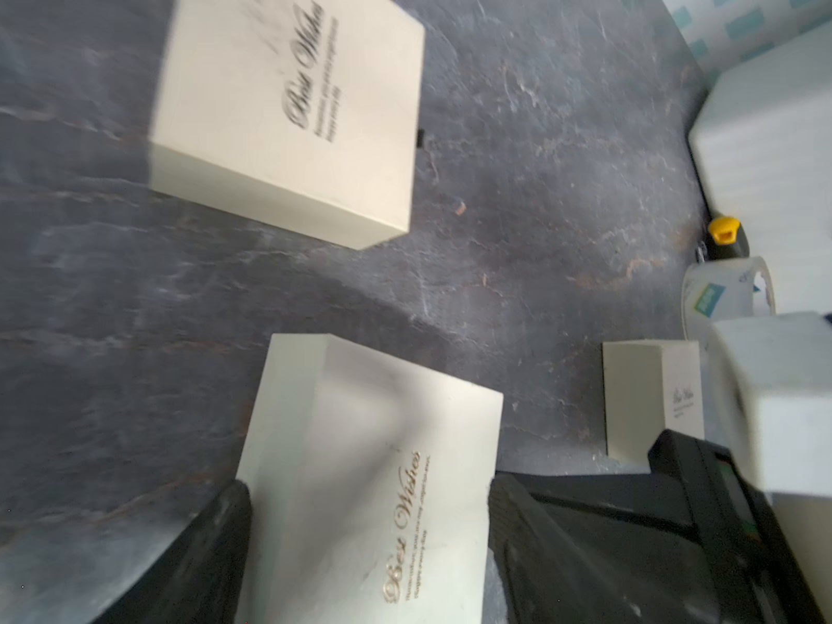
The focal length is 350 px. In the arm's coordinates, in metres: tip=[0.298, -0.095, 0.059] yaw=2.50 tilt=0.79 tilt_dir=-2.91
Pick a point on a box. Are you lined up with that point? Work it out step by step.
Box: pixel (352, 432)
Going straight down, the gripper lands at: (363, 497)
Offset right in the picture ≈ -0.004 m
Offset up in the picture ≈ 0.017 m
Picture right, in the arm's axes = (cos(yaw), sin(yaw)) = (cos(2.50), sin(2.50)) = (-0.801, 0.598)
Picture up, in the arm's axes = (-sin(yaw), cos(yaw)) = (-0.598, -0.801)
Move = offset right × picture right + offset up × picture up = -0.004 × (-0.801, 0.598) + 0.017 × (-0.598, -0.801) = (-0.007, -0.016) m
New position = tip + move = (0.298, -0.095) + (-0.007, -0.016) = (0.291, -0.111) m
Length of the move = √((-0.007)² + (-0.016)²) = 0.017 m
Lined up (within 0.02 m)? 0.017 < 0.02, so yes
